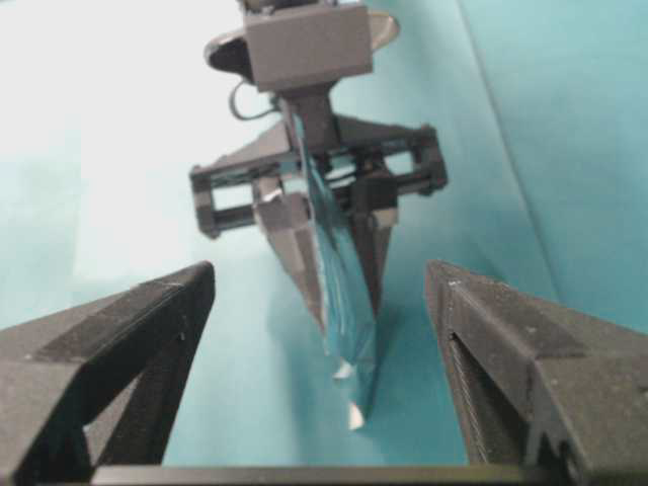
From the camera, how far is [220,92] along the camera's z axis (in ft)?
1.795

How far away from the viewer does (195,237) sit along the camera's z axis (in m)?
0.481

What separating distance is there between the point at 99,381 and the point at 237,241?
0.380 metres

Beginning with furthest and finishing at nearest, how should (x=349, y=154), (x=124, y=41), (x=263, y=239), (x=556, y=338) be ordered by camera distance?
(x=124, y=41) > (x=263, y=239) > (x=349, y=154) > (x=556, y=338)

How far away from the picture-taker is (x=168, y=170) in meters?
0.514

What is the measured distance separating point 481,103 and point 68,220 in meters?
0.331

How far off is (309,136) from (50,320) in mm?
273

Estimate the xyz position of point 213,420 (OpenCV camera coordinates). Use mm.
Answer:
(-67, 105, 412)

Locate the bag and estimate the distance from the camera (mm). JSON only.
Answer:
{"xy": [344, 304], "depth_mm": 309}

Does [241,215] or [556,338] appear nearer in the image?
[556,338]

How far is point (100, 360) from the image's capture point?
0.097 meters

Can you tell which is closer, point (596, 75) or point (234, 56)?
point (234, 56)

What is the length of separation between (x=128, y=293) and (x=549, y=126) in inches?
17.56

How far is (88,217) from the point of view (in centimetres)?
50.0

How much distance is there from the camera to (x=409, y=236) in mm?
464

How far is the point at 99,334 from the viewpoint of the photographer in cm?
10.3

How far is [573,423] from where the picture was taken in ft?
0.252

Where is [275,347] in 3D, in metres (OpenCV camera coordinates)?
(-0.029, 0.062, 0.432)
